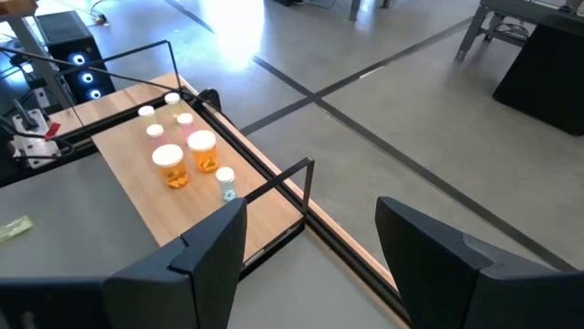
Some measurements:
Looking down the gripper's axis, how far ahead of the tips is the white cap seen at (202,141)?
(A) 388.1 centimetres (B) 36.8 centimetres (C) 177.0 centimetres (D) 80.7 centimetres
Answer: (B)
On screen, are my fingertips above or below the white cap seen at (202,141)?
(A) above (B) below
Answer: (B)
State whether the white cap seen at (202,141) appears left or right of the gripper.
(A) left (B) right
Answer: (A)
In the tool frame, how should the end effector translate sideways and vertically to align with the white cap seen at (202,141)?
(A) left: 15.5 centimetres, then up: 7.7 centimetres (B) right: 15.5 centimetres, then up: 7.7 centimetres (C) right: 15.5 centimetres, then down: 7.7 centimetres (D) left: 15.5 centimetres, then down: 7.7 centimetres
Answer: (D)
